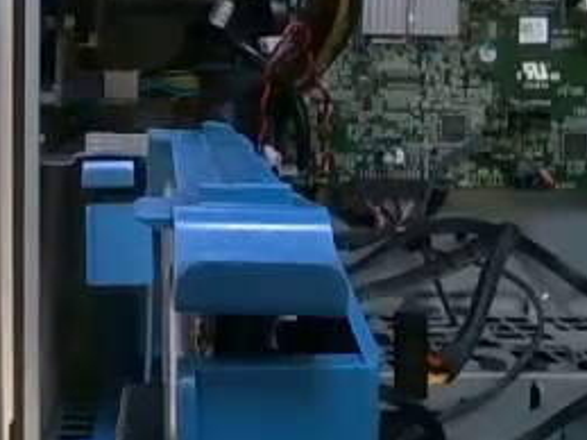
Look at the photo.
[request] depth check: point [390, 130] vs point [311, 232], which is farther
[reply] point [390, 130]
[request] ok so point [105, 250] and point [196, 82], which one is further away from the camera in this shot
[reply] point [196, 82]
[request] What is the direct line distance between point [105, 250] and point [196, 82]?
[reply] 0.102 metres
[request] Between point [311, 232] and point [390, 130], what's the distance?
[reply] 0.327 metres
[request] Estimate how far from the lens point [345, 17] is.
[reply] 0.351 metres
[request] Depth reading at point [232, 119]?
[reply] 0.360 metres
[request] How far is point [322, 53] from me, looking through this camera?
[reply] 0.357 metres
